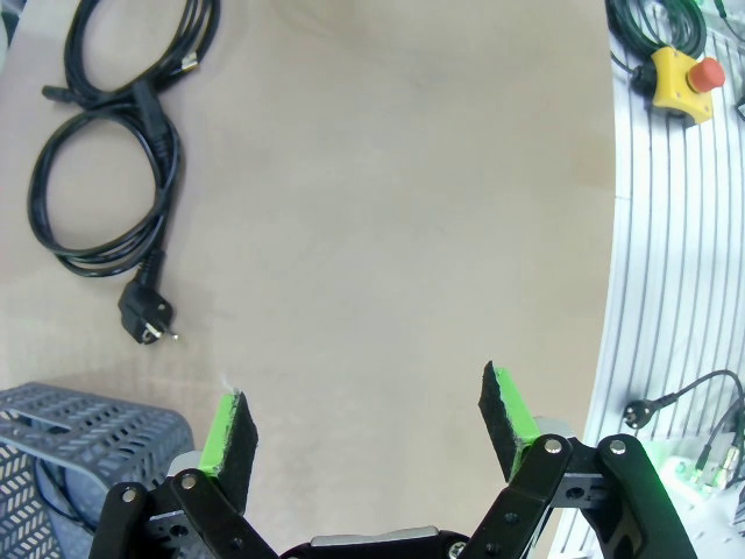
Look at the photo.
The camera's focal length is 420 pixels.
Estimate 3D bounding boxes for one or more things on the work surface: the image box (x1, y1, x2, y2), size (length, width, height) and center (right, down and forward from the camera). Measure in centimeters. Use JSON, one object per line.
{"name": "black power cable", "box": [28, 82, 182, 344], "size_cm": [18.1, 16.7, 3.6], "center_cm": [-22.1, -5.1, 27.2]}

